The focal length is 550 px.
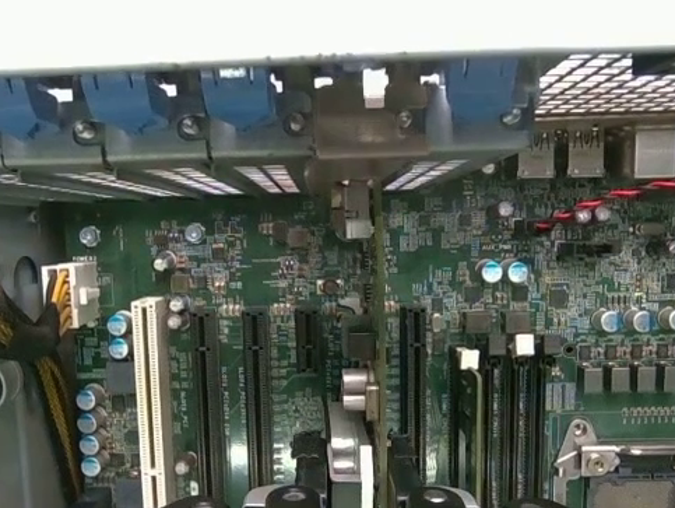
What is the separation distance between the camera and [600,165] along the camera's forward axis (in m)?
0.201

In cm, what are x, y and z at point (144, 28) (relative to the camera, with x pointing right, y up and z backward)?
(-2.2, 2.6, -6.4)

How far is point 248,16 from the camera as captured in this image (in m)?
0.064

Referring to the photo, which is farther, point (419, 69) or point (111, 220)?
point (111, 220)

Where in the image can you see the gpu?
[350,504]

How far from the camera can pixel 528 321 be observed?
8.44 inches

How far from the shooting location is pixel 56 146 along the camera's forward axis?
10.5 cm

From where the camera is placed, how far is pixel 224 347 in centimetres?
21.5

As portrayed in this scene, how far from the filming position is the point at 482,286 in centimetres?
21.7

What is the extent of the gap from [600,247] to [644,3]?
0.526 ft

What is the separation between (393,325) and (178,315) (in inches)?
3.27

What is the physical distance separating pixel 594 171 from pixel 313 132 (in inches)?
5.31

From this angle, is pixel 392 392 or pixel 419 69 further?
pixel 392 392

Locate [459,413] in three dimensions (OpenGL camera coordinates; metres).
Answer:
(0.047, -0.062, -0.211)

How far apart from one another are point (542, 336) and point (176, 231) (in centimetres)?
14.4

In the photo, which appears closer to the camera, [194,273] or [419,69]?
[419,69]

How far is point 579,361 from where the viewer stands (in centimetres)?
21.9

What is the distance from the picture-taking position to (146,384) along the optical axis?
0.204 metres
